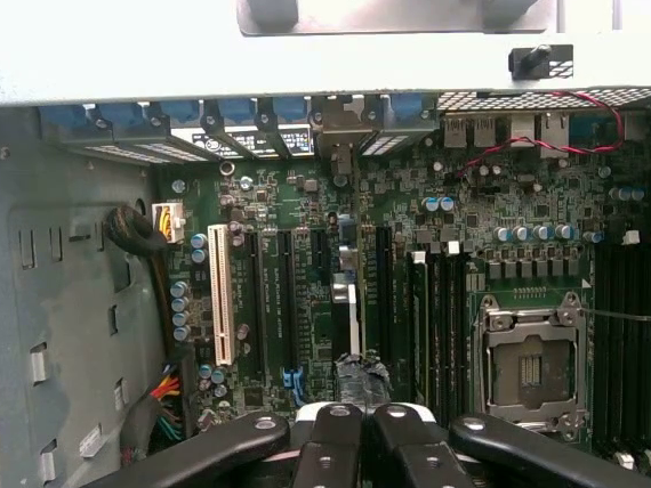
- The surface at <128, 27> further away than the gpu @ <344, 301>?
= No
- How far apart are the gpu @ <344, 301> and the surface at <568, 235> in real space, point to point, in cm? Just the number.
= 16.0
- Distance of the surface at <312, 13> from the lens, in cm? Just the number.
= 28.2
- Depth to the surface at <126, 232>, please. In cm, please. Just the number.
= 21.8
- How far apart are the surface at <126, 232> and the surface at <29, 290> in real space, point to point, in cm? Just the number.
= 6.0
